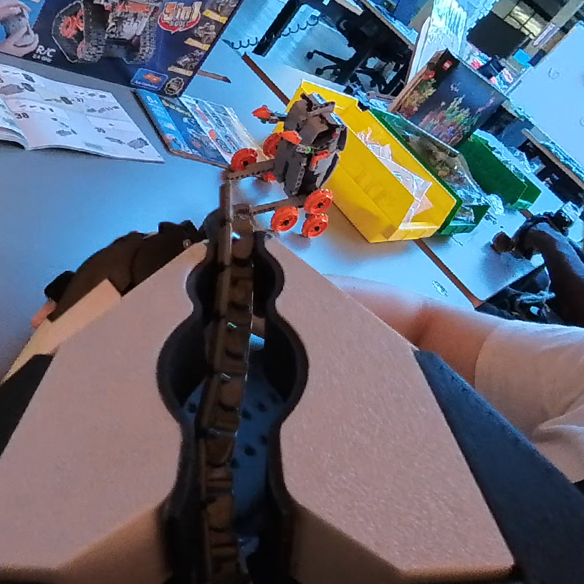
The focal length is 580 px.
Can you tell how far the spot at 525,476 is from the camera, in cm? approximately 7.7 centimetres
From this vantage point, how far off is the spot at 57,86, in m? approximately 0.624 metres
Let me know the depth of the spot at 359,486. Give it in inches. approximately 2.9 inches
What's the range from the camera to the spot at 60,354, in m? approximately 0.092 metres
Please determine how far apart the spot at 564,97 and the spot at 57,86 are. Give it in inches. approximately 159.7 inches
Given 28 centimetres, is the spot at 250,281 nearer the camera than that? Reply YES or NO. YES
